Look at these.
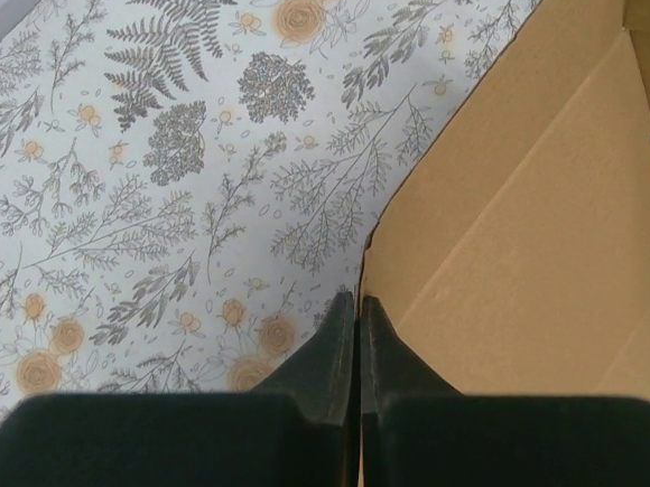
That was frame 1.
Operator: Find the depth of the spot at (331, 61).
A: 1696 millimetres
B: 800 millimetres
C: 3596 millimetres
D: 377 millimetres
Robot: D: 377 millimetres
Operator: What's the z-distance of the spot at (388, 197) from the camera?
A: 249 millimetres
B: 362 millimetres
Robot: B: 362 millimetres
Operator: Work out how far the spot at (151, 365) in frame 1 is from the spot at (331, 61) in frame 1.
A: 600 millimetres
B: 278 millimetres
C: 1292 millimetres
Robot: B: 278 millimetres
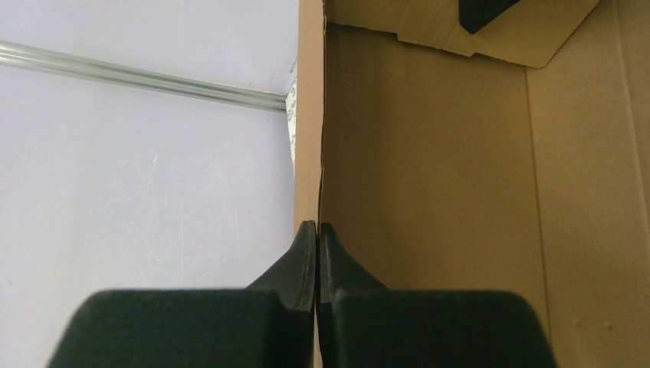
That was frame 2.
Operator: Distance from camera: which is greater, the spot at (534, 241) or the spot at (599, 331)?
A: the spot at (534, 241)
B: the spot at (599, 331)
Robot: A: the spot at (534, 241)
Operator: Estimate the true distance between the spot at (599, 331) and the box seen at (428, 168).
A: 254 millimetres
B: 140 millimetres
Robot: B: 140 millimetres
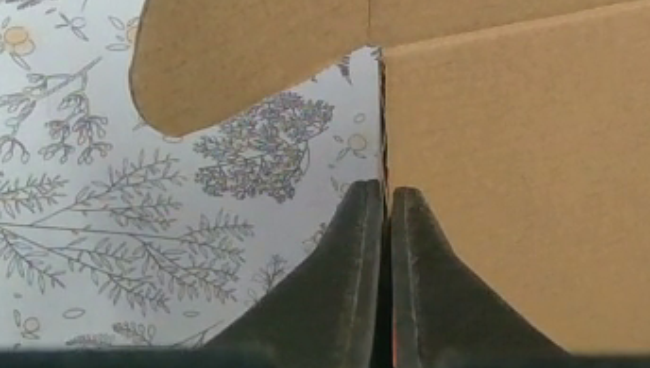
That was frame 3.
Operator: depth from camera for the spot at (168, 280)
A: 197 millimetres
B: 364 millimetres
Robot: B: 364 millimetres
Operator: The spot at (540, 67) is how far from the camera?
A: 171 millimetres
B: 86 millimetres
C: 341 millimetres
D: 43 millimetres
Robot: A: 171 millimetres
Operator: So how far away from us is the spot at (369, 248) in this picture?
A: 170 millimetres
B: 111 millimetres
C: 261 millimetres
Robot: B: 111 millimetres
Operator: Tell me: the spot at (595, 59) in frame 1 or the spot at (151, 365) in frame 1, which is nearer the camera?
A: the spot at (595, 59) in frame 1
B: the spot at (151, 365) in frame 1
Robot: A: the spot at (595, 59) in frame 1
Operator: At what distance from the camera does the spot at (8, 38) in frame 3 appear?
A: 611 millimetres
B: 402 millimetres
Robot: B: 402 millimetres
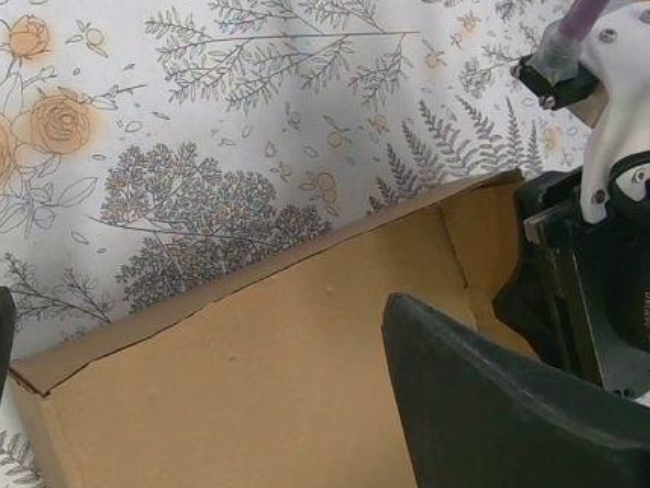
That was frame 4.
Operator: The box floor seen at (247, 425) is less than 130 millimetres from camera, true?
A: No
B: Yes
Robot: A: No
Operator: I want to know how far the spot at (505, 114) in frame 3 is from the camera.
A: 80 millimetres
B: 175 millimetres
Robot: B: 175 millimetres
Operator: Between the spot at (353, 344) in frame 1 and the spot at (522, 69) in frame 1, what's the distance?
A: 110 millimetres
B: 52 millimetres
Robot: A: 110 millimetres
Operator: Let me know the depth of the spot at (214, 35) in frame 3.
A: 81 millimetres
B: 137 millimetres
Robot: B: 137 millimetres
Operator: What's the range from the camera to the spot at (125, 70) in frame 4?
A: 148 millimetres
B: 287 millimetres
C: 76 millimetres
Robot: B: 287 millimetres
